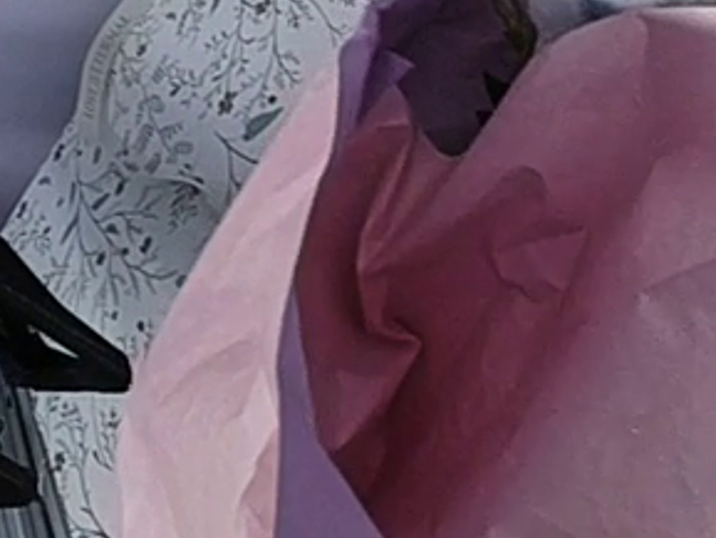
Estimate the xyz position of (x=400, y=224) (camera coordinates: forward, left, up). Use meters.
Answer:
(0.209, -0.010, 0.011)

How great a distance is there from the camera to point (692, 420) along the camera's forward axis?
0.549 feet

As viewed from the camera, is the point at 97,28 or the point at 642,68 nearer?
the point at 642,68

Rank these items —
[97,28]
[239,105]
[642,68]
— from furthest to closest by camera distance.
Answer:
[97,28] > [239,105] > [642,68]

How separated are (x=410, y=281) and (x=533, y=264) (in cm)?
3.2

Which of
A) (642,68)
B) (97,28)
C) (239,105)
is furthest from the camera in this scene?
(97,28)

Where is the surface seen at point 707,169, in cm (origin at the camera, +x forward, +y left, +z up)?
(16.8, -7.4, 2.0)

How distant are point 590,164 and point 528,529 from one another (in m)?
0.084

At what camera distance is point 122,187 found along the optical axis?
0.586 metres

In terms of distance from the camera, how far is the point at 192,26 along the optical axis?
0.610 metres

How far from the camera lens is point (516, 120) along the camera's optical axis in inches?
7.73

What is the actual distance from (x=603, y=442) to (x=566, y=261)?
4.5 centimetres

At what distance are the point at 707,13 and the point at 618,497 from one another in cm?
10.4

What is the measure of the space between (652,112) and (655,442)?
0.071m

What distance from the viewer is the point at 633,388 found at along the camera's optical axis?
0.174 m

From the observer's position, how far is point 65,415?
51.8 centimetres

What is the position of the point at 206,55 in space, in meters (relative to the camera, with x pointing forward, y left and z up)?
(0.575, 0.105, 0.150)

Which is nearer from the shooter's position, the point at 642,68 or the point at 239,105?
the point at 642,68

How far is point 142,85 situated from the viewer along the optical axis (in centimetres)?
63.0

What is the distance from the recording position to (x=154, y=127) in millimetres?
588

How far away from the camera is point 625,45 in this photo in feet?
0.581

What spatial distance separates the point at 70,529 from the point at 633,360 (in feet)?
1.272
